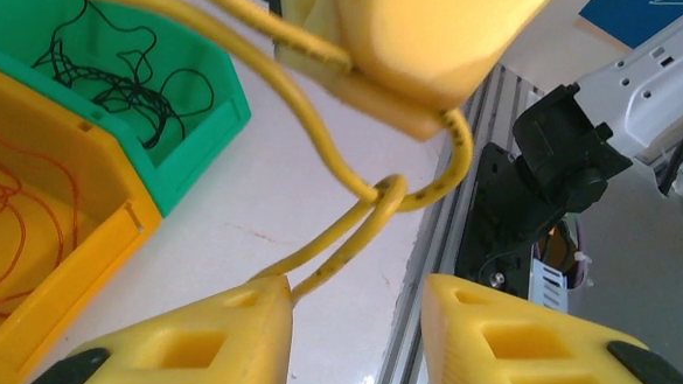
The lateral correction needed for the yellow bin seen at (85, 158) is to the left.
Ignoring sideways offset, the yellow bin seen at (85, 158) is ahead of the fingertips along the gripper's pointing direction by 15.6 cm.
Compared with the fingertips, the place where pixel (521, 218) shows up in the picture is higher.
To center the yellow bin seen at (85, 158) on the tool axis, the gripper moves 15.2 cm left and 5.6 cm down.
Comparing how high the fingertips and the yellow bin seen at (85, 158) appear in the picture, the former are lower.
